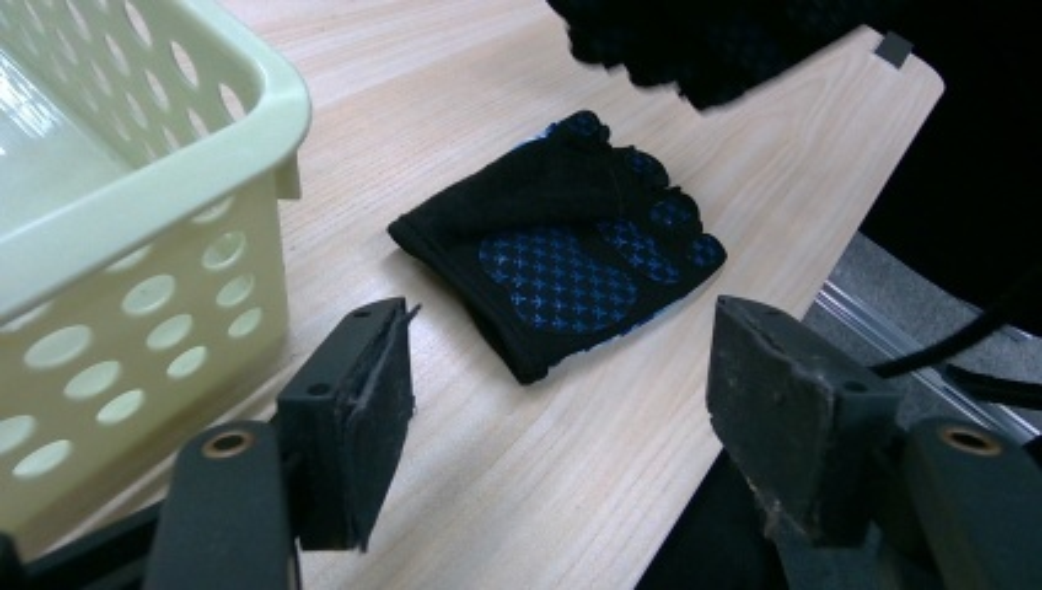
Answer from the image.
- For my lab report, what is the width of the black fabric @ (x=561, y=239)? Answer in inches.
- 3.0 in
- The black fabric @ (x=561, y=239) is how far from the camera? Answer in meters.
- 0.187 m
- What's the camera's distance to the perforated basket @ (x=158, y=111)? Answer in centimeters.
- 12.7 cm
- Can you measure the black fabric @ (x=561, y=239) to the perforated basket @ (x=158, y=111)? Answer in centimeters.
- 12.0 cm
